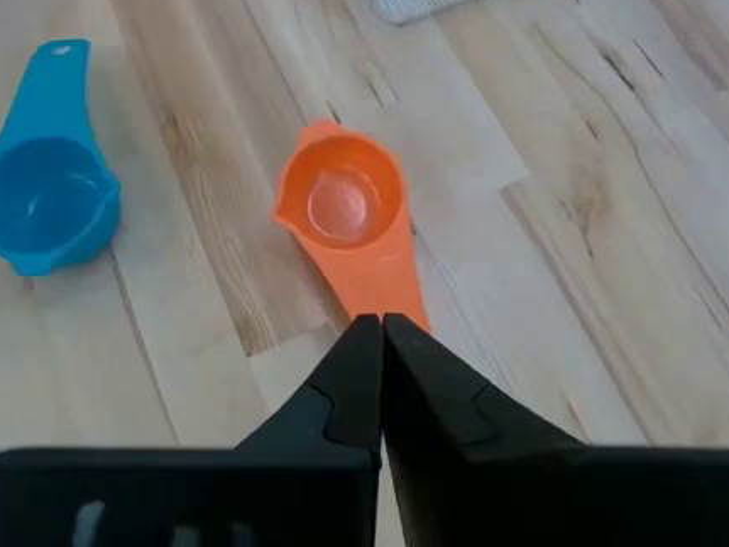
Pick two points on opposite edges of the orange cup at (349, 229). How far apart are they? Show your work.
Physical size: about 5.4 cm
Edge pixels: (297, 238), (410, 219)
Size in the image = sqrt((410 - 297)^2 + (238 - 219)^2) = 115 px
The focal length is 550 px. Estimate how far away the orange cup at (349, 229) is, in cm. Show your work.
Distance from the camera = focal length * physical size / size in the image = 550 * 5.4 / 115 = 25.8 cm
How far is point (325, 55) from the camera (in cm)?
32.3
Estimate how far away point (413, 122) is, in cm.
30.8
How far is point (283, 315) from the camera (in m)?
0.27
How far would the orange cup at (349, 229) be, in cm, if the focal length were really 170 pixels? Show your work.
Distance from the camera = focal length * physical size / size in the image = 170 * 5.4 / 115 = 8.0 cm
